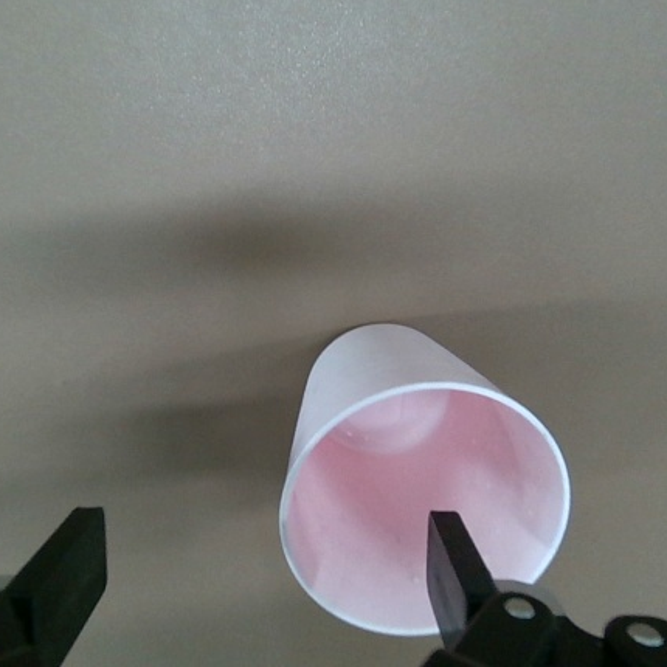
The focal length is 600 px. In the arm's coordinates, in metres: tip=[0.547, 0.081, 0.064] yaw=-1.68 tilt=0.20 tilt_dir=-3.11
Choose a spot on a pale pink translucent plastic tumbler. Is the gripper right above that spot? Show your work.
Pale pink translucent plastic tumbler: at (405, 435)
Spot straight below the gripper: (272, 410)
Offset right in the picture ≈ 0.052 m
Offset up in the picture ≈ -0.012 m
Picture right, in the arm's axes = (cos(yaw), sin(yaw)) = (cos(-1.68), sin(-1.68)) = (-0.109, -0.994)
Picture up, in the arm's axes = (-sin(yaw), cos(yaw)) = (0.994, -0.109)
Move = offset right × picture right + offset up × picture up = 0.052 × (-0.109, -0.994) + (-0.012) × (0.994, -0.109) = (-0.018, -0.050) m
Target = tip + move = (0.547, 0.081) + (-0.018, -0.050) = (0.529, 0.031) m
Distance to move = √((-0.018)² + (-0.050)²) = 0.053 m
Lined up (within 0.02 m)? 0.053 ≥ 0.02, so no
